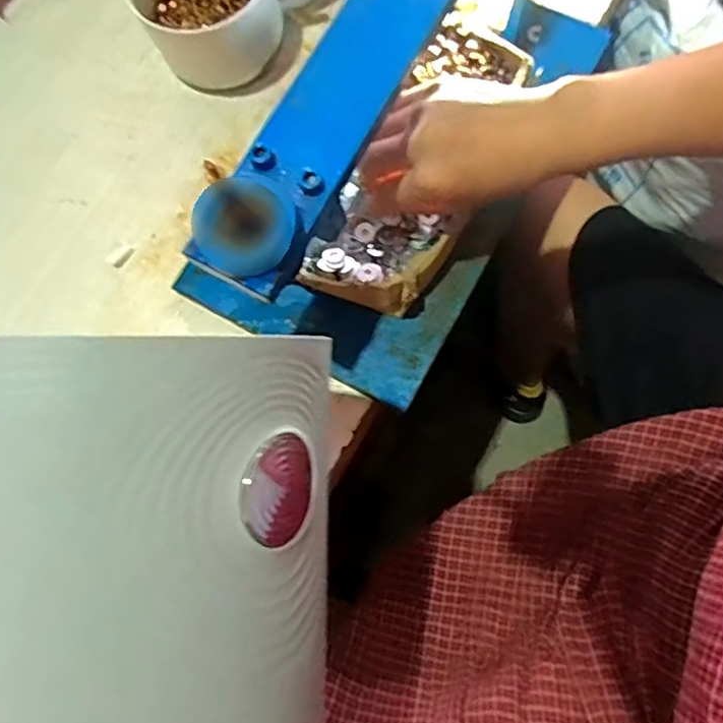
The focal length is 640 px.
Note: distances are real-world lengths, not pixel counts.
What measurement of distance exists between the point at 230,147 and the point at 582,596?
1.487ft

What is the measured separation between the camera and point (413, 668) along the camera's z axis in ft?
1.644

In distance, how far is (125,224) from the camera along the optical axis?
0.522m

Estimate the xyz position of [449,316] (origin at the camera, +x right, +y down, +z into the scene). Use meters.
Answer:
(0.066, -0.033, 0.471)

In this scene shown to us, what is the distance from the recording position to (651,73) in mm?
361

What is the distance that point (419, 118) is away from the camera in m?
0.377

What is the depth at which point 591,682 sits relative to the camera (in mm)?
457

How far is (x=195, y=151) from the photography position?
20.70 inches

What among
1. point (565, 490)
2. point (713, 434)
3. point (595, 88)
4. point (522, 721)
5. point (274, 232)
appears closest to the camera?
point (274, 232)

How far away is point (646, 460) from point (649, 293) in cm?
16.8

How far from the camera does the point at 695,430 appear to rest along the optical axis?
524 millimetres

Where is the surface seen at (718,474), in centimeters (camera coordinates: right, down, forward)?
(26.6, 8.4, 47.4)

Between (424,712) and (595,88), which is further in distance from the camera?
(424,712)

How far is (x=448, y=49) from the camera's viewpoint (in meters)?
0.459

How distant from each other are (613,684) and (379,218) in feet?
1.219

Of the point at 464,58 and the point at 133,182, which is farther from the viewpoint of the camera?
the point at 133,182

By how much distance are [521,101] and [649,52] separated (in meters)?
0.297

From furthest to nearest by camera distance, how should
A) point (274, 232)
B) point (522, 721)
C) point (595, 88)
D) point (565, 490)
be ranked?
1. point (565, 490)
2. point (522, 721)
3. point (595, 88)
4. point (274, 232)

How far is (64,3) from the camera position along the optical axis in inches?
22.26

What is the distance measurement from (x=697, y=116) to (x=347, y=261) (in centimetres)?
23.7

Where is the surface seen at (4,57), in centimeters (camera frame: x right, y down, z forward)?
(-31.3, -26.7, 56.4)

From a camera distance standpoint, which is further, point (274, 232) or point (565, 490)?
point (565, 490)

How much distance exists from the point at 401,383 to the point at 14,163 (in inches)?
14.74
